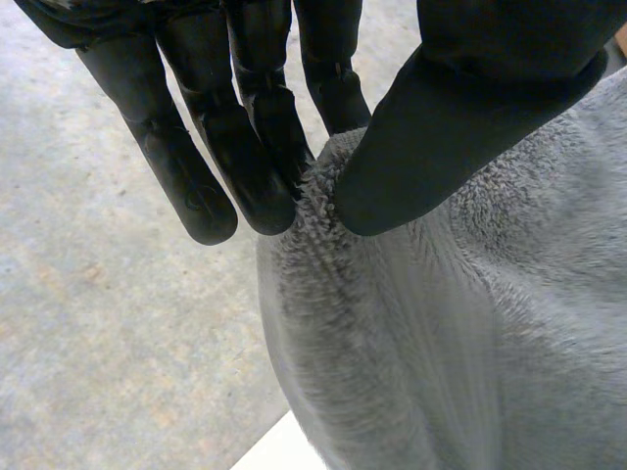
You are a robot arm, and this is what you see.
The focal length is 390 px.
Nearer to camera: the point at (x=119, y=428), or the point at (x=390, y=58)?
(A) the point at (x=390, y=58)
(B) the point at (x=119, y=428)
=> (B)
Where along the depth axis is the point at (x=58, y=163), counting from the camera?
(A) 10.0 in
(B) 6.4 in
(C) 15.5 in
(D) 24.2 in
=> (D)
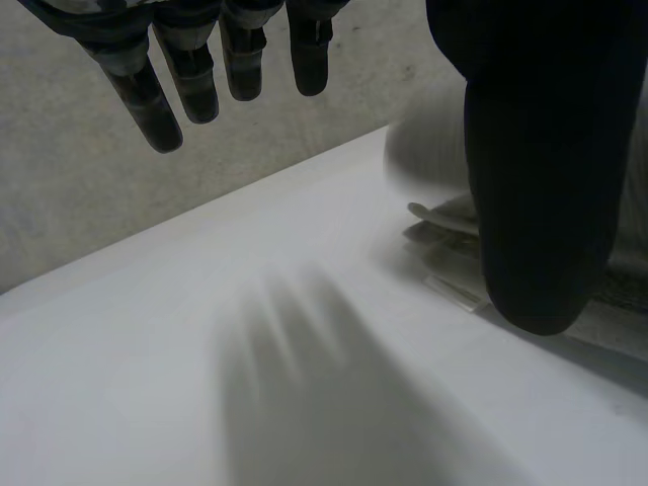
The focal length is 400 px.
Where along the depth axis is the point at (x=15, y=273), counting from the camera?
(A) 23.7 in
(B) 14.0 in
=> (A)
